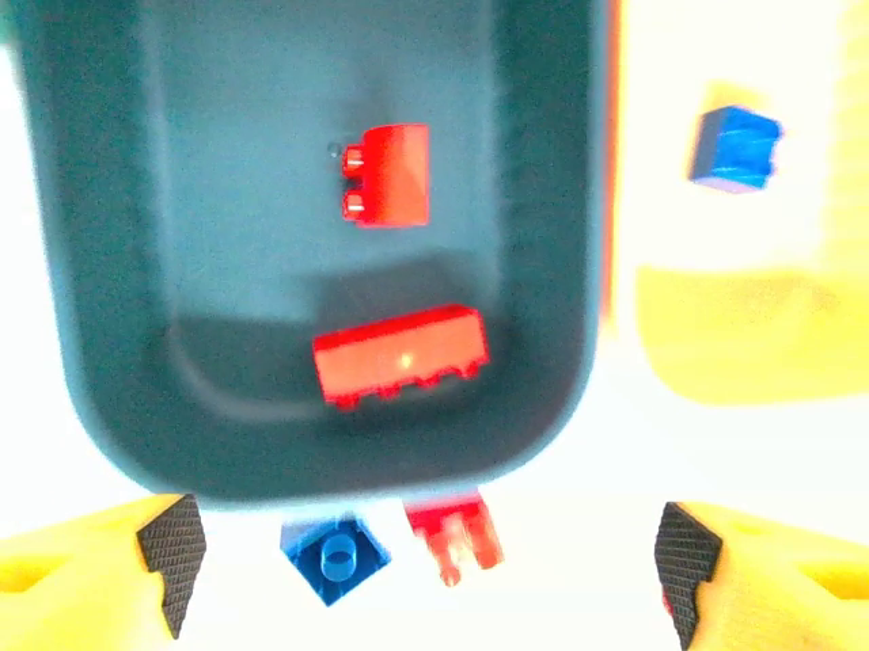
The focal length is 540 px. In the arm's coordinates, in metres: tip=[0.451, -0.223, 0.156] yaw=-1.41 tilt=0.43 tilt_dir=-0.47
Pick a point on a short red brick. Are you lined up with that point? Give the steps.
Short red brick: at (387, 176)
Going straight down, the gripper lands at: (353, 392)
Offset right in the image ≈ 0.010 m
Offset up in the image ≈ 0.075 m
Image right, in the arm's axes = (cos(yaw), sin(yaw)) = (cos(-1.41), sin(-1.41)) = (0.160, -0.987)
Image up, in the arm's axes = (-sin(yaw), cos(yaw)) = (0.987, 0.160)
Move = offset right * image right + offset up * image up = 0.010 * (0.160, -0.987) + 0.075 * (0.987, 0.160) = (0.076, 0.002) m
Target = tip + move = (0.451, -0.223) + (0.076, 0.002) = (0.527, -0.221) m
Distance to move = sqrt(0.076^2 + 0.002^2) = 0.076 m
Lined up (within 0.02 m)? 0.076 >= 0.02, so no
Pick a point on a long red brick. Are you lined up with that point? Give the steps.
Long red brick: at (401, 356)
Going straight down, the gripper lands at: (353, 392)
Offset right in the image ≈ 0.018 m
Offset up in the image ≈ 0.013 m
Image right, in the arm's axes = (cos(yaw), sin(yaw)) = (cos(-1.41), sin(-1.41)) = (0.160, -0.987)
Image up, in the arm's axes = (-sin(yaw), cos(yaw)) = (0.987, 0.160)
Move = offset right * image right + offset up * image up = 0.018 * (0.160, -0.987) + 0.013 * (0.987, 0.160) = (0.016, -0.016) m
Target = tip + move = (0.451, -0.223) + (0.016, -0.016) = (0.467, -0.239) m
Distance to move = sqrt(0.016^2 + (-0.016)^2) = 0.023 m
Lined up (within 0.02 m)? 0.023 >= 0.02, so no
